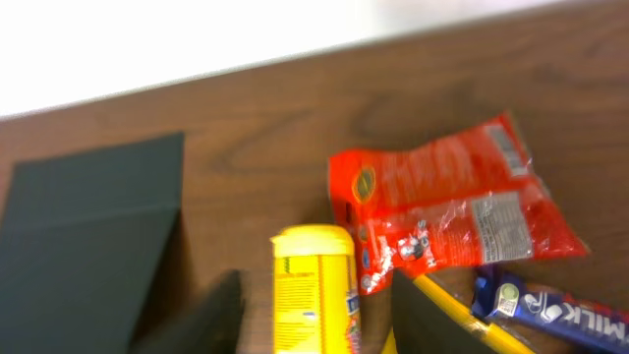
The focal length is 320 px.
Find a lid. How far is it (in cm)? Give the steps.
Position in the image: (305, 240)
Edge pixels: (272, 241), (351, 238)
Size in pixels = sqrt((351 - 272)^2 + (241 - 238)^2) = 79 px
Actual size: about 5.3 cm
Depth = focal length * actual size / size in pixels = 320 * 5.3 / 79 = 21.5 cm
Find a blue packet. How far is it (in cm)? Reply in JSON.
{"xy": [582, 321], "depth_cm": 19.4}
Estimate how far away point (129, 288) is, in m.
0.234
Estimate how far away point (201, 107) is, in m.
0.323
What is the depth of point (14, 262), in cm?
28.2
